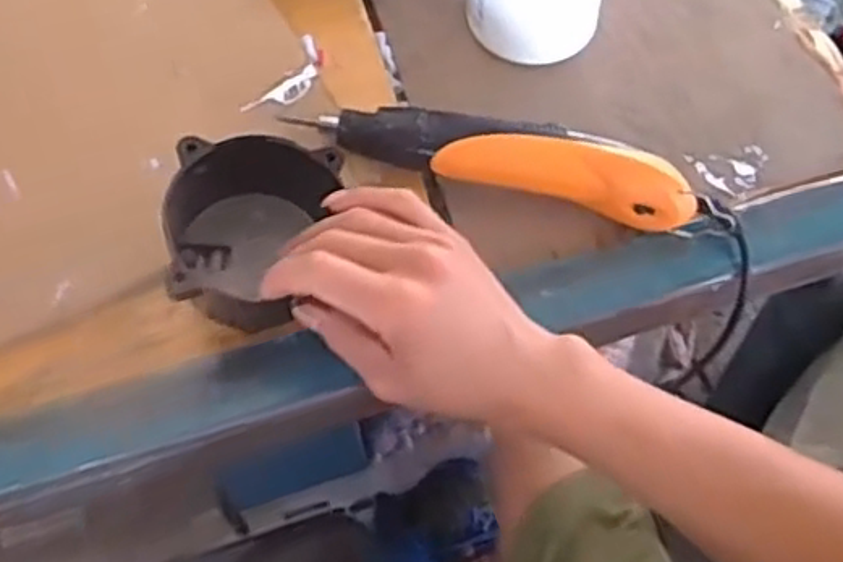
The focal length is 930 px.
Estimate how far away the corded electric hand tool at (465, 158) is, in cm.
57.3
